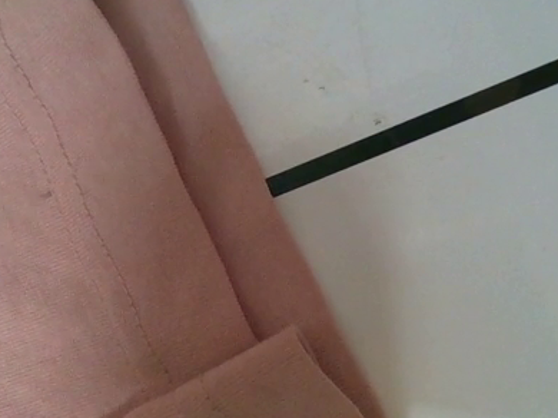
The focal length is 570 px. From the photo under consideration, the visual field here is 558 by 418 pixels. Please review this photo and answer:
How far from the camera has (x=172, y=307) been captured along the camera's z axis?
0.112 meters

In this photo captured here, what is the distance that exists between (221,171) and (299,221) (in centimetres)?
1.8

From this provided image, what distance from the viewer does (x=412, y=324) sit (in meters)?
0.109

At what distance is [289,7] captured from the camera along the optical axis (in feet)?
0.369

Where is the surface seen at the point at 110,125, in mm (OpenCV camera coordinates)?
(-34, -17, 114)

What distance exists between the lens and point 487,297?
0.356ft

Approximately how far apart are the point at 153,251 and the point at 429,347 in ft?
0.186

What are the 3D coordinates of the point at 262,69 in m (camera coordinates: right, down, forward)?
(-0.003, -0.027, 0.112)

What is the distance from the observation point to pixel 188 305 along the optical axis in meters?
0.111

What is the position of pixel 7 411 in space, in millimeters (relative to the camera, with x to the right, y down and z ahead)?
(-59, 44, 113)

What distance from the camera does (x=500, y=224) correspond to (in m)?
0.109

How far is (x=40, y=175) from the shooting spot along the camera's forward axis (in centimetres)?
11.4

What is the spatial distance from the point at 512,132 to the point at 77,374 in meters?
0.097

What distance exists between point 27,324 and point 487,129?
99 mm

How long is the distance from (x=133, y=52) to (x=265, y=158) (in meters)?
0.034

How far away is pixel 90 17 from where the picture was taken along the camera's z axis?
115 millimetres

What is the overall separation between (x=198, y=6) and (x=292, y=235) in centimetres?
4.8

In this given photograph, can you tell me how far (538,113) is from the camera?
0.109 metres
